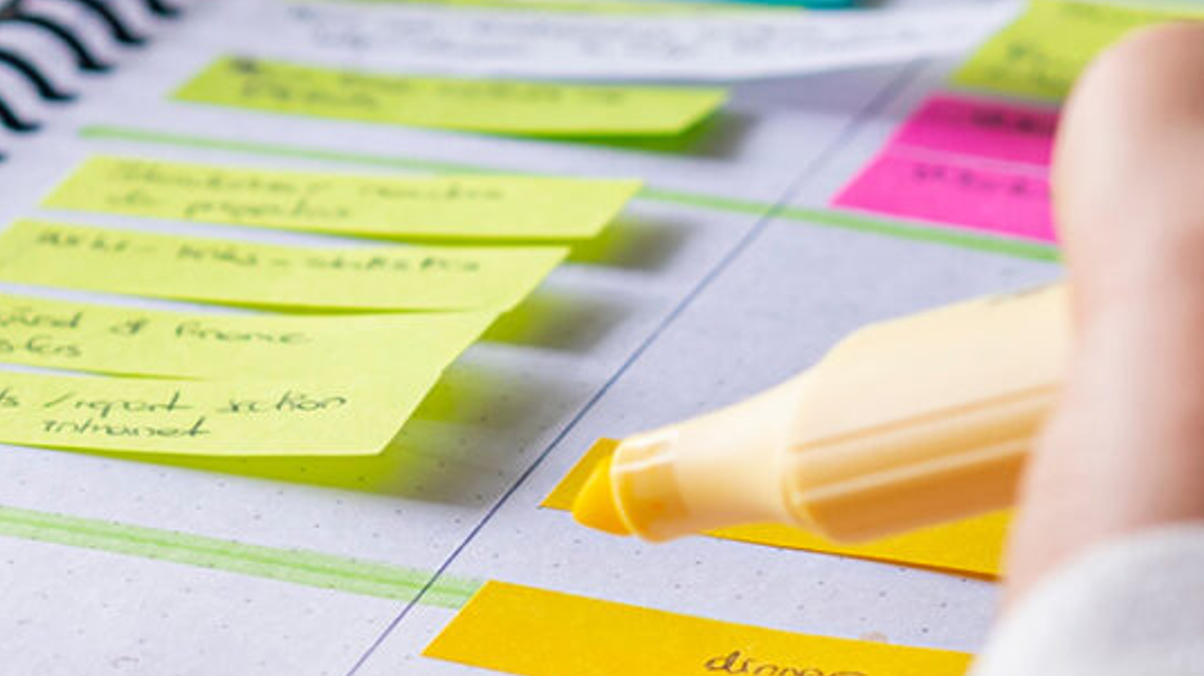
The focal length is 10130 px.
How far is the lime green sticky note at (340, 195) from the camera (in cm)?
95.9
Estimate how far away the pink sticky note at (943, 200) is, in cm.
95.4
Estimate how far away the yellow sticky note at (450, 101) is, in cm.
98.1
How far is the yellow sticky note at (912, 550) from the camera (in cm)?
89.3
